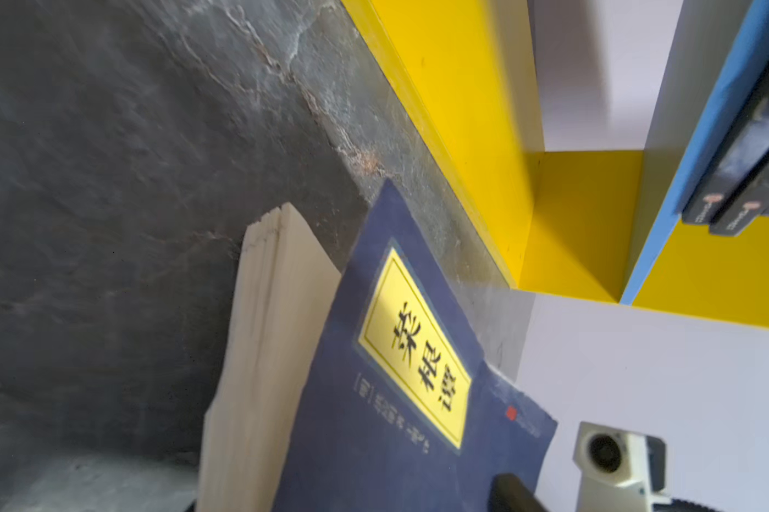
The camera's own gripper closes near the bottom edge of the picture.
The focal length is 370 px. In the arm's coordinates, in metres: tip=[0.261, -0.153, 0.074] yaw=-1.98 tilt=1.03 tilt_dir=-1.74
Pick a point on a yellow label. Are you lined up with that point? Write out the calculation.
Yellow label: at (400, 337)
Where the gripper would land if it went straight down: (199, 423)
Error right in the image ≈ 0.037 m
Error up in the image ≈ 0.028 m
Image right, in the arm's axes = (cos(yaw), sin(yaw)) = (cos(-1.98), sin(-1.98)) = (-0.398, -0.917)
Image up, in the arm's axes = (-sin(yaw), cos(yaw)) = (0.917, -0.398)
Move = error right × image right + error up × image up = 0.037 × (-0.398, -0.917) + 0.028 × (0.917, -0.398) = (0.011, -0.045) m
Target = tip + move = (0.261, -0.153) + (0.011, -0.045) = (0.272, -0.198) m
Distance to move = √(0.011² + (-0.045)²) = 0.046 m
Lined up (within 0.02 m)? 0.046 ≥ 0.02, so no
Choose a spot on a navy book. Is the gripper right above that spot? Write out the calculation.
Navy book: at (414, 423)
Where the gripper would land if it went straight down: (199, 423)
Error right in the image ≈ 0.041 m
Error up in the image ≈ -0.003 m
Image right, in the arm's axes = (cos(yaw), sin(yaw)) = (cos(-1.98), sin(-1.98)) = (-0.398, -0.917)
Image up, in the arm's axes = (-sin(yaw), cos(yaw)) = (0.917, -0.398)
Move = error right × image right + error up × image up = 0.041 × (-0.398, -0.917) + (-0.003) × (0.917, -0.398) = (-0.019, -0.036) m
Target = tip + move = (0.261, -0.153) + (-0.019, -0.036) = (0.242, -0.189) m
Distance to move = √((-0.019)² + (-0.036)²) = 0.041 m
Lined up (within 0.02 m)? 0.041 ≥ 0.02, so no
